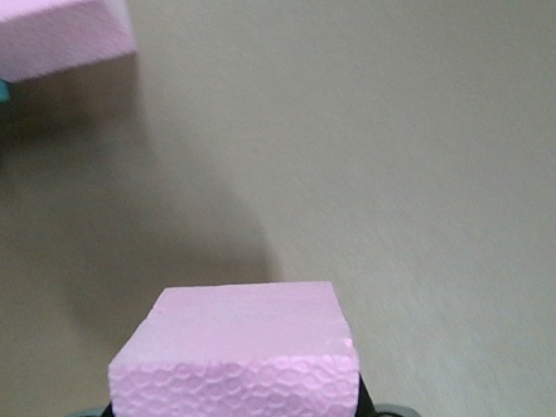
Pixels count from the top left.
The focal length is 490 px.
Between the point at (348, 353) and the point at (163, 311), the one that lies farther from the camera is the point at (163, 311).
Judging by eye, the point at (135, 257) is 21.9cm from the camera.
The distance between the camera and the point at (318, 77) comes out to 22.6cm.
